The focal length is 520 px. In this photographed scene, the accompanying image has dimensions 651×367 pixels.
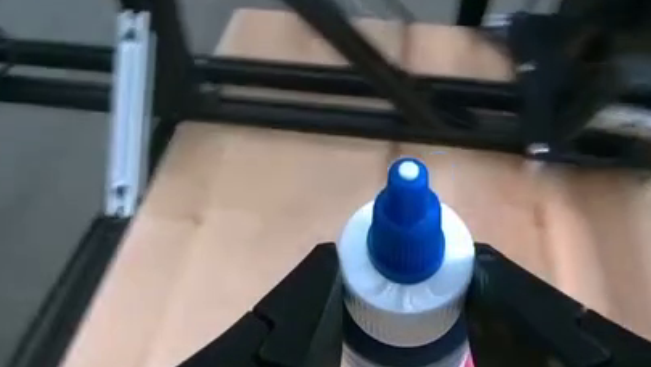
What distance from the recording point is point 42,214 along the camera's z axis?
1411 mm

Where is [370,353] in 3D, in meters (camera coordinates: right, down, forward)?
(0.009, 0.034, 0.103)

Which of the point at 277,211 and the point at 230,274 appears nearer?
the point at 230,274

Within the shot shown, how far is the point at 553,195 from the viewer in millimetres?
405

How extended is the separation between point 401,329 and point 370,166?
1.107 feet

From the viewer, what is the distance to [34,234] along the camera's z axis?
54.03 inches

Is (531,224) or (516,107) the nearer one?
(531,224)

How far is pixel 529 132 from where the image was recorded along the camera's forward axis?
0.417 meters

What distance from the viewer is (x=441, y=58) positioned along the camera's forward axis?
0.523 metres

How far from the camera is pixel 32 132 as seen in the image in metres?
1.624

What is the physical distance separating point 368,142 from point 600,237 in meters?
0.198

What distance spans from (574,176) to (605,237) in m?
0.061

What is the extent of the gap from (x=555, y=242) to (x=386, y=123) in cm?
16.4

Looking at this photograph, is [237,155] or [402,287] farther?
[237,155]

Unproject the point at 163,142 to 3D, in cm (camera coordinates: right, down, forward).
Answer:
(-13.8, -3.5, 45.1)

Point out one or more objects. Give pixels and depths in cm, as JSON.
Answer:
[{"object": "blue-capped food coloring bottle", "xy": [405, 293], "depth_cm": 9.2}]

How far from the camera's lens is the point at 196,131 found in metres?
0.460

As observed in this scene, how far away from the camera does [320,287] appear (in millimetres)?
83
